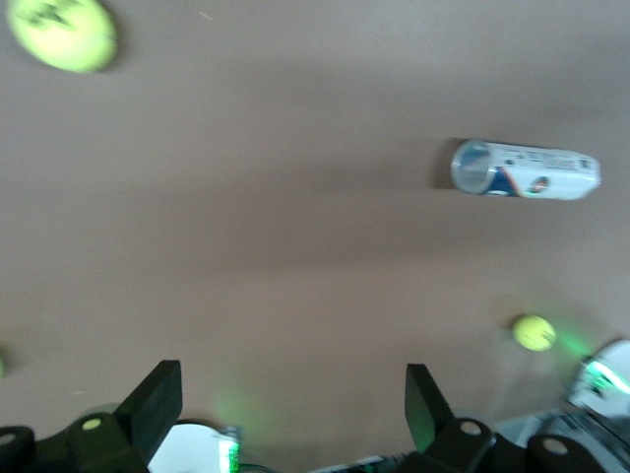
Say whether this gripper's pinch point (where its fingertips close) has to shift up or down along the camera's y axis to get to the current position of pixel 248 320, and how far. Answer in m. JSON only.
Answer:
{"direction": "down", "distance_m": 0.058}

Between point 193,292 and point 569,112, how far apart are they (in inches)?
24.27

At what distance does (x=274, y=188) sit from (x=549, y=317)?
68.4cm

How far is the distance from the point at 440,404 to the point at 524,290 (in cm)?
72.4

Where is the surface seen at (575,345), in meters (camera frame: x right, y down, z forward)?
(0.613, 0.249, 0.901)

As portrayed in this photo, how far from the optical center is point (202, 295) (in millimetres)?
530

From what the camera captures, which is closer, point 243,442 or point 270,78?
point 270,78

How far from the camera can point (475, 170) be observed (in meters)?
0.52

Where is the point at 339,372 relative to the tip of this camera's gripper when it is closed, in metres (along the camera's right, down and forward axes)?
(0.048, 0.177, 0.527)

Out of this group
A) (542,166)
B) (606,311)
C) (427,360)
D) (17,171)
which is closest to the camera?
(17,171)

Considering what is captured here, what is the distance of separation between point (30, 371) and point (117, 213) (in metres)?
0.26

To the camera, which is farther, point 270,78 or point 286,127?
point 286,127

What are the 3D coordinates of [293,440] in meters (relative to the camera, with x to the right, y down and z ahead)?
(-0.048, 0.392, 0.744)

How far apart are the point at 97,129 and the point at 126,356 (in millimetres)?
317

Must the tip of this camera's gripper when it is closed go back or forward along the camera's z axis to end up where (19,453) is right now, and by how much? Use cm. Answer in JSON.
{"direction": "back", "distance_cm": 6.9}

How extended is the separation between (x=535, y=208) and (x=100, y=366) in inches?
28.62

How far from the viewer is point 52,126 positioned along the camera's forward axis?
1.265ft

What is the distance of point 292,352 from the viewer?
632 millimetres

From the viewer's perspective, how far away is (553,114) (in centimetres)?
56.8

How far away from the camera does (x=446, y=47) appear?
47.1 cm

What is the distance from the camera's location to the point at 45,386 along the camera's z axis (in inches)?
20.57

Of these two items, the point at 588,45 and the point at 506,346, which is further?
the point at 506,346

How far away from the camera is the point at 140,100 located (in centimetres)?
39.8

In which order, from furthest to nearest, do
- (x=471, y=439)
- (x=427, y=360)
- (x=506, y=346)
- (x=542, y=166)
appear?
(x=506, y=346), (x=427, y=360), (x=542, y=166), (x=471, y=439)

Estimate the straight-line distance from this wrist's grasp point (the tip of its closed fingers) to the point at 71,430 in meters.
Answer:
0.08

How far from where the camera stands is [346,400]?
0.74 meters

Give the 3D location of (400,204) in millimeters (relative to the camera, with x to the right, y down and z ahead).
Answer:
(120, -53, 560)
